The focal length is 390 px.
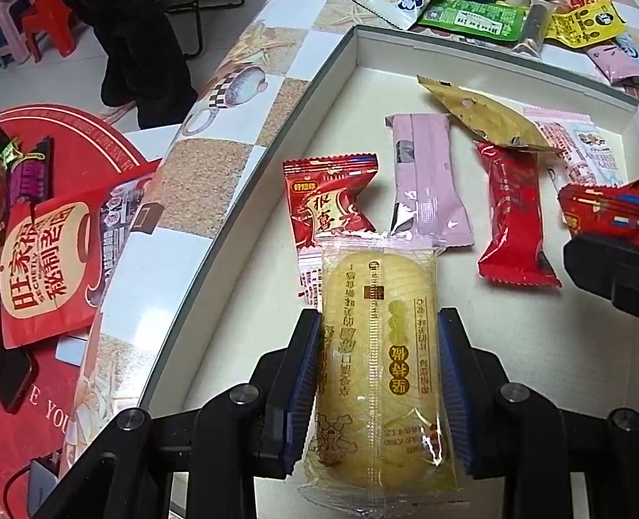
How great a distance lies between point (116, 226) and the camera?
32.5 cm

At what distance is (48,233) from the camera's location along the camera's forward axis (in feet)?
1.06

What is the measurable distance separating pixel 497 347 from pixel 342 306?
0.08 meters

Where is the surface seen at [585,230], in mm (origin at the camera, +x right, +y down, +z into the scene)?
(78, -7, 94)

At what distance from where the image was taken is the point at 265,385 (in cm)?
8.8

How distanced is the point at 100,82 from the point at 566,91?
1639mm

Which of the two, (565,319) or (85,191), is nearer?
(565,319)

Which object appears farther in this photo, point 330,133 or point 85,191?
point 85,191

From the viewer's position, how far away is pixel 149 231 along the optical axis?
203 millimetres

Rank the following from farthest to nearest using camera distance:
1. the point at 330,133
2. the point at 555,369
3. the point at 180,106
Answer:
the point at 180,106, the point at 330,133, the point at 555,369

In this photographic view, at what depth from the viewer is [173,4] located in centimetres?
132.4

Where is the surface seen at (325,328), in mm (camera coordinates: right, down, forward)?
(1, 21, 115)

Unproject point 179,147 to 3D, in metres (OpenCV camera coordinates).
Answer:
(-0.092, -0.069, 0.229)

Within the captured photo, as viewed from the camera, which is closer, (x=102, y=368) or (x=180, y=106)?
(x=102, y=368)

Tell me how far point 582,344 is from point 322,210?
0.14 metres

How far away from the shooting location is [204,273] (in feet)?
0.52

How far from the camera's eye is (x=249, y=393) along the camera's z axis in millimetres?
82

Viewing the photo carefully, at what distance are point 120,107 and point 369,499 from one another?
1409mm

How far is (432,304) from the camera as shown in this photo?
116 millimetres

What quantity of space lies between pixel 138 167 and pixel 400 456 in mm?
394

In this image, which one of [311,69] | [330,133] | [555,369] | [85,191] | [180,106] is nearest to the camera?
[555,369]

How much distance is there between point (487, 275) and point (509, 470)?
4.07 inches

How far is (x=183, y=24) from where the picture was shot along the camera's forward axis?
1.32 m
